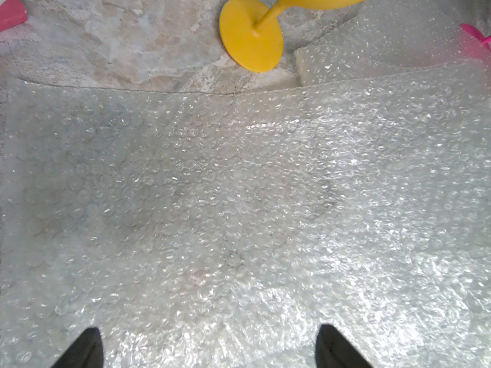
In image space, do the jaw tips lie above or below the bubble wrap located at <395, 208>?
below
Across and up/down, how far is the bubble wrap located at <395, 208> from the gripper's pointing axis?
right 18.5cm; down 7.6cm
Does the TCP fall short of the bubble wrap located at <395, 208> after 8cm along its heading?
yes
